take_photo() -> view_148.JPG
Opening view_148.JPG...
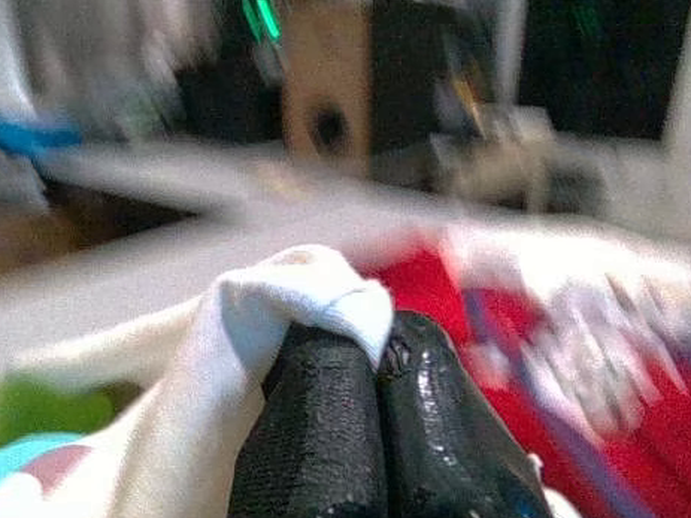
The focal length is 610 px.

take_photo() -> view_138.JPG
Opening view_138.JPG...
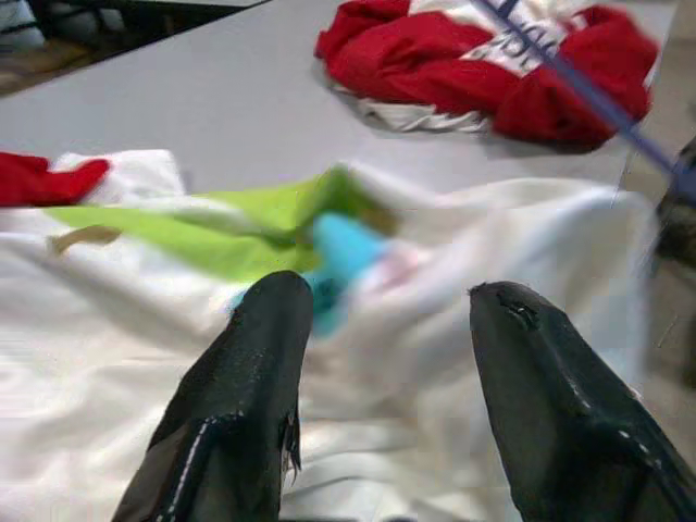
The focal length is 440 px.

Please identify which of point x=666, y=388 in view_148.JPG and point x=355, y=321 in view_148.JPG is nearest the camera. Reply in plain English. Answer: Out of point x=666, y=388 in view_148.JPG and point x=355, y=321 in view_148.JPG, closest to the camera is point x=355, y=321 in view_148.JPG.
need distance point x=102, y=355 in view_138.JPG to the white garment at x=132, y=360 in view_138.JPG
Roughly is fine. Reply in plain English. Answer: The distance from point x=102, y=355 in view_138.JPG to the white garment at x=132, y=360 in view_138.JPG is 15 mm.
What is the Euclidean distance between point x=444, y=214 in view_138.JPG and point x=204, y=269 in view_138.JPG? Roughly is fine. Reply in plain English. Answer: Straight-line distance, point x=444, y=214 in view_138.JPG to point x=204, y=269 in view_138.JPG: 128 mm.
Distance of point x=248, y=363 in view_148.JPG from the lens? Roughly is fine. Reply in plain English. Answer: As far as I can tell, point x=248, y=363 in view_148.JPG is 83 mm from the camera.
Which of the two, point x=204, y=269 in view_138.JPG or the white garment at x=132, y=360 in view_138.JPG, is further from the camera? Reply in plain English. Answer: Given point x=204, y=269 in view_138.JPG and the white garment at x=132, y=360 in view_138.JPG, the farther one from the lens is point x=204, y=269 in view_138.JPG.
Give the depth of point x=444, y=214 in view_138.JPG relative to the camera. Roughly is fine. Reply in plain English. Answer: The z-distance from the camera to point x=444, y=214 in view_138.JPG is 182 mm.
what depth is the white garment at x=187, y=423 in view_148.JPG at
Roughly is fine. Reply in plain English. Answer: The z-distance from the camera to the white garment at x=187, y=423 in view_148.JPG is 82 mm.
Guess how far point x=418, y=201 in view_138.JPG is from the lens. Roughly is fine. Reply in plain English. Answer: The picture puts point x=418, y=201 in view_138.JPG at a depth of 197 mm.
